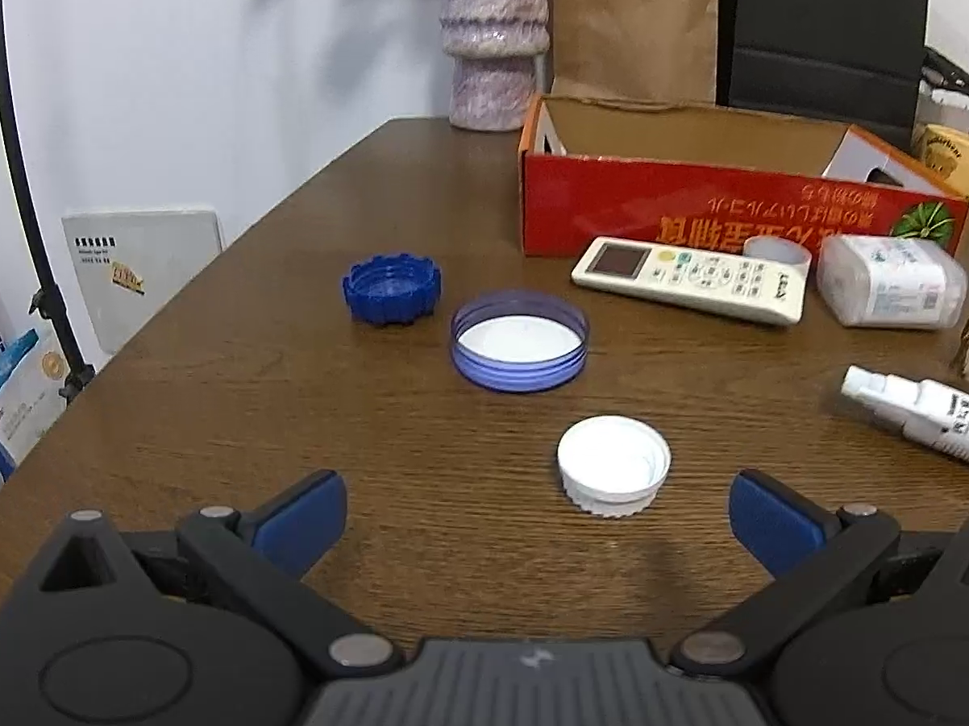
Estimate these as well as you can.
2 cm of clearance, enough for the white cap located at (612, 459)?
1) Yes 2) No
2)
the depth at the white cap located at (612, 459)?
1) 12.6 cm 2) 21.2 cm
2)
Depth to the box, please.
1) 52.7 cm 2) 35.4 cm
2)
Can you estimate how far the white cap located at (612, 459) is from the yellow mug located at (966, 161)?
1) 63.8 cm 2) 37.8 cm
1)
